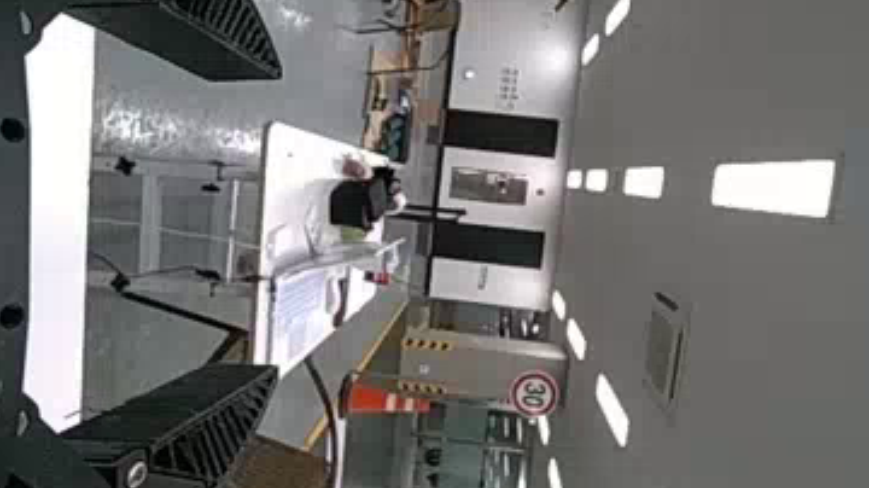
<question>Would it be wrong to deny that the round red-rimmed sign is to the right of the traffic cone, from the camera's perspective?</question>
<answer>Yes.</answer>
<question>Hauling the round red-rimmed sign over to the traffic cone, which side of the round red-rimmed sign is the leading side, right or left?</question>
<answer>Left.</answer>
